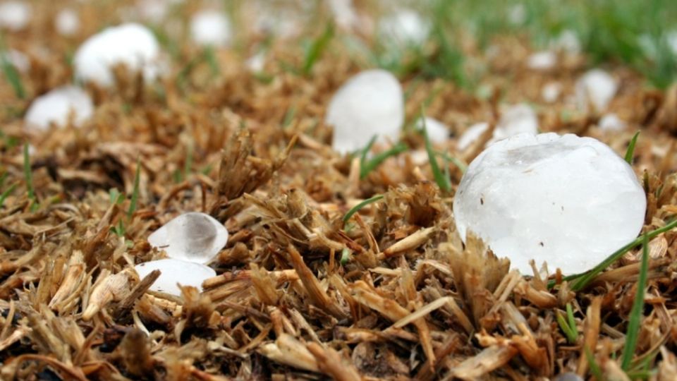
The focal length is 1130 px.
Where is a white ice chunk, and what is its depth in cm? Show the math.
Pixel: (551, 200)
Edge pixels: (456, 195), (645, 207)
Apparent span = √((645 - 456)² + (207 - 195)²) = 189 px
Real span ≈ 4.1 cm
Depth = focal length × real span / apparent span = 1130 × 4.1 / 189 = 24.5 cm
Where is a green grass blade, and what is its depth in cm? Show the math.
Pixel: (636, 310)
Edge pixels: (626, 370), (646, 236)
Apparent span = √((646 - 626)² + (370 - 236)²) = 135 px
Real span ≈ 2.7 cm
Depth = focal length × real span / apparent span = 1130 × 2.7 / 135 = 22.6 cm
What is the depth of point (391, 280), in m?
0.26
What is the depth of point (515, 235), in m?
0.24
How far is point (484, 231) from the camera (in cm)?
24.7
